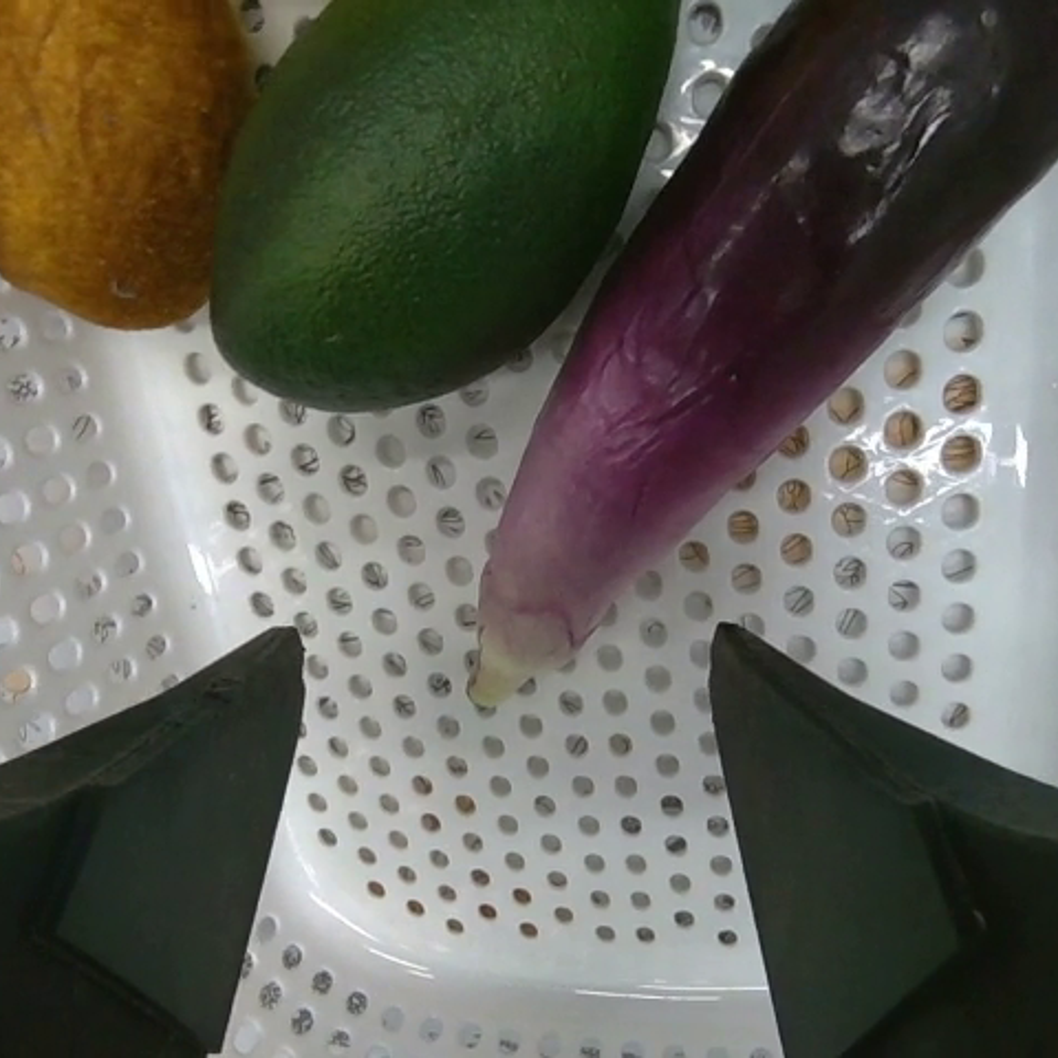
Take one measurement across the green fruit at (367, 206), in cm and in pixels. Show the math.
Real size ≈ 6.2 cm
Edge pixels: (219, 206), (624, 206)
Apparent size = 624 - 219 = 405 px
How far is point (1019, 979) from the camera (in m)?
0.061
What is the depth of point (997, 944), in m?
0.062
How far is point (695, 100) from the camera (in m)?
0.157
